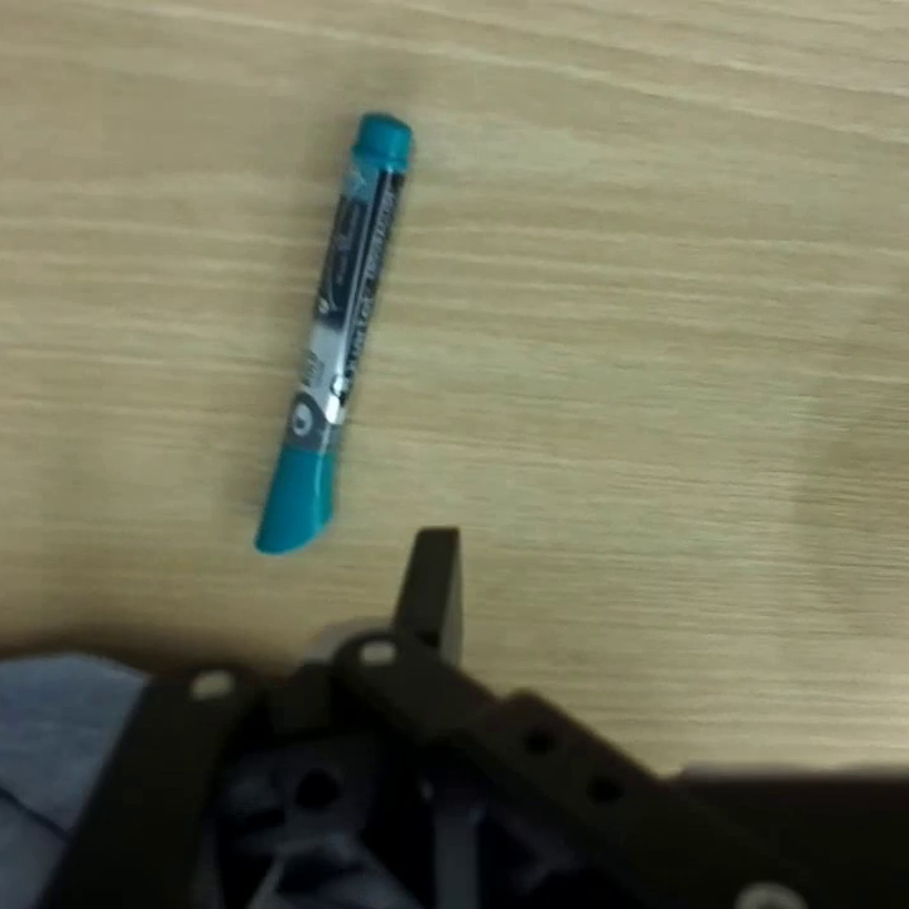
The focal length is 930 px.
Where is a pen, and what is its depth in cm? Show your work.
Pixel: (337, 327)
Edge pixels: (287, 553), (394, 118)
Span in the image = √((394 − 287)² + (553 − 118)²) = 448 px
True span ≈ 13.1 cm
Depth = focal length × true span / span in the image = 930 × 13.1 / 448 = 27.2 cm
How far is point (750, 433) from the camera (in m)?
0.29
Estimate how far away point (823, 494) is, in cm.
30.3
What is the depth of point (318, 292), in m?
0.26
